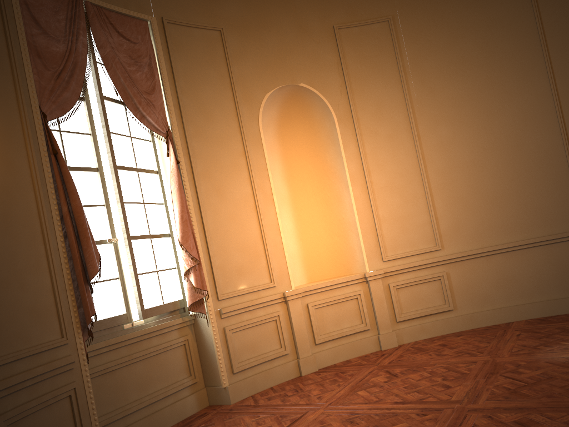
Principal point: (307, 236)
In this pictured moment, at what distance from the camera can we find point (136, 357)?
13.6ft

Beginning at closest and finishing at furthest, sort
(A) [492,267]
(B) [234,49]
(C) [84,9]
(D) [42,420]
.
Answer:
(D) [42,420] < (C) [84,9] < (B) [234,49] < (A) [492,267]

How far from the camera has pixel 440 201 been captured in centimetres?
576

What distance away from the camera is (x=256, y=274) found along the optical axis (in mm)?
5063

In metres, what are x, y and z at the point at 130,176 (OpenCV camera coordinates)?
(-1.58, -0.53, 4.39)

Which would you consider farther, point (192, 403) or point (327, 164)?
point (327, 164)

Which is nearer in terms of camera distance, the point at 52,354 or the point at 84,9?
the point at 52,354

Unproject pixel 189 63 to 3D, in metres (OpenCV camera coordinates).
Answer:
(-1.18, -1.74, 4.96)

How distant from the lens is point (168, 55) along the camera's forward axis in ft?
15.7

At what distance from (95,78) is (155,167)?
0.94 m

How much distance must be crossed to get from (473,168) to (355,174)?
1379 mm

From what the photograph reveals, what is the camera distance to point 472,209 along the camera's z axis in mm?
5725

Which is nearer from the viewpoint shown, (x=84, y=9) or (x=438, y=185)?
(x=84, y=9)

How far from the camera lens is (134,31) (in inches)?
180

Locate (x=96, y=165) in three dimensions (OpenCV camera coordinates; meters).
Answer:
(-1.80, -0.60, 4.21)

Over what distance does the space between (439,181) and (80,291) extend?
4.02m

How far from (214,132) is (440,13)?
9.99 feet

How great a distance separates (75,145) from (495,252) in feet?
14.7

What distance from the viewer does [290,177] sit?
5.93m

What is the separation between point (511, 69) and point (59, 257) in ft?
16.4

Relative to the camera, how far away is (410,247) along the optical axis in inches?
226

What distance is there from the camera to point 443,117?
18.9ft

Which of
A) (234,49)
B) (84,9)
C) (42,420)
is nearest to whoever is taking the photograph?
(42,420)
